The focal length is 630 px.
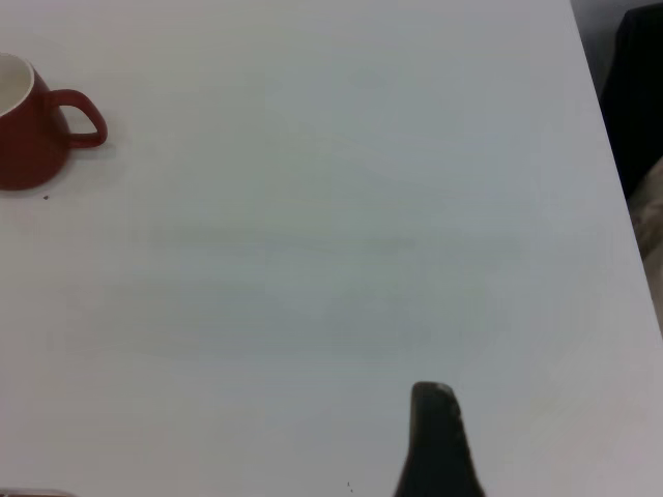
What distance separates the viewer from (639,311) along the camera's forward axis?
511 mm

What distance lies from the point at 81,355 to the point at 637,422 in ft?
1.365

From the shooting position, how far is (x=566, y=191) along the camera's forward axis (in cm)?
56.6

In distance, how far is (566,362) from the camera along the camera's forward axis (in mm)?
488

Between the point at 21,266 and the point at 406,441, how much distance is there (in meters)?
0.335

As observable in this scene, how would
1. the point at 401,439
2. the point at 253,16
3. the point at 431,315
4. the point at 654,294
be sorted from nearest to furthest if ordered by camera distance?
the point at 401,439
the point at 431,315
the point at 654,294
the point at 253,16

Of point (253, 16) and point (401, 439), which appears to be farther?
point (253, 16)

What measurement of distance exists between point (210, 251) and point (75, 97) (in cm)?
16.5

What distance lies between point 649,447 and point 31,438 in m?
0.441

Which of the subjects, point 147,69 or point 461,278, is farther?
point 147,69

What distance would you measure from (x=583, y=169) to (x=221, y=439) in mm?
395

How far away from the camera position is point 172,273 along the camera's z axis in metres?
0.516

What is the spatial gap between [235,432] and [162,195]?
0.720 feet

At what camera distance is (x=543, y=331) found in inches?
19.67

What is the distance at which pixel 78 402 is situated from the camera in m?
0.463

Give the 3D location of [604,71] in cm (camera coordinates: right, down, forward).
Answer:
(36.9, -24.2, 84.4)

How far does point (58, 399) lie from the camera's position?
1.520 ft

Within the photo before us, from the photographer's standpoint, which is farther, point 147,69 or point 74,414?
point 147,69

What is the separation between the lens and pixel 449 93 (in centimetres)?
61.8

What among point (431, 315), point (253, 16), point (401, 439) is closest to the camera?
point (401, 439)

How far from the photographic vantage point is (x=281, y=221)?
543 millimetres

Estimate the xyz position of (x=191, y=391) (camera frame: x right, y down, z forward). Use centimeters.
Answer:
(-10.0, 10.3, 46.9)

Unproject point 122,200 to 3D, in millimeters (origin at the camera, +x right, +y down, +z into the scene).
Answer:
(-176, -46, 549)
